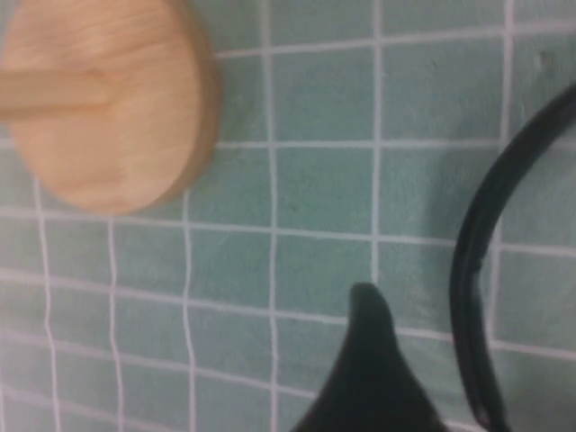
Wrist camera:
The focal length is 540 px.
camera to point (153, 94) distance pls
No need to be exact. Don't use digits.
Ten inches

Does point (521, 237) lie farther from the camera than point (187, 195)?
No

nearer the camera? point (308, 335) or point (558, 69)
Point (558, 69)

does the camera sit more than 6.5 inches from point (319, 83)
Yes

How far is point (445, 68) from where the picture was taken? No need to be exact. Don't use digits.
Nine inches

